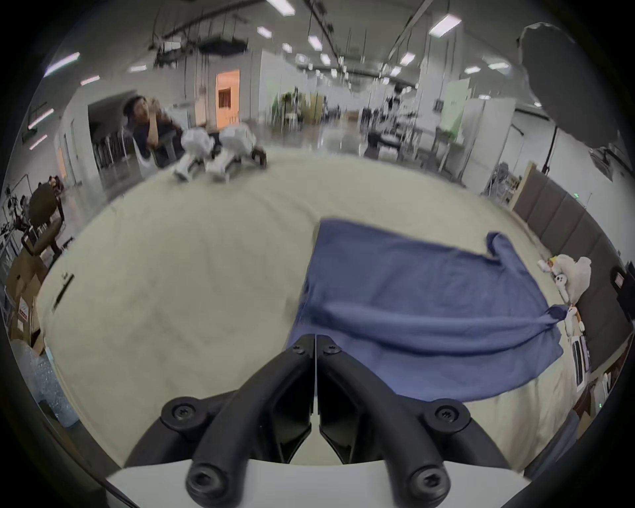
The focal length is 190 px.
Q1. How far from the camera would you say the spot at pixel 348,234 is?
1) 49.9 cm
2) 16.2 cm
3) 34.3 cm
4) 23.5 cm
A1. 3

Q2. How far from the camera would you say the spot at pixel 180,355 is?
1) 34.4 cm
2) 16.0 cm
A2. 2

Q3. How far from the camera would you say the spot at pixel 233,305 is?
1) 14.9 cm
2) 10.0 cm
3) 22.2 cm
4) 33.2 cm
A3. 3

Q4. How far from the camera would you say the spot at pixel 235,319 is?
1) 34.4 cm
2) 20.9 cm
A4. 2

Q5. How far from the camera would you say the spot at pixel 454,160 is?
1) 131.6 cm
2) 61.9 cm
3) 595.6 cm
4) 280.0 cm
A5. 4

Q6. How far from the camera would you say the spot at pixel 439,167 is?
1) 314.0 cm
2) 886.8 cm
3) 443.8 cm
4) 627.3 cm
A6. 1

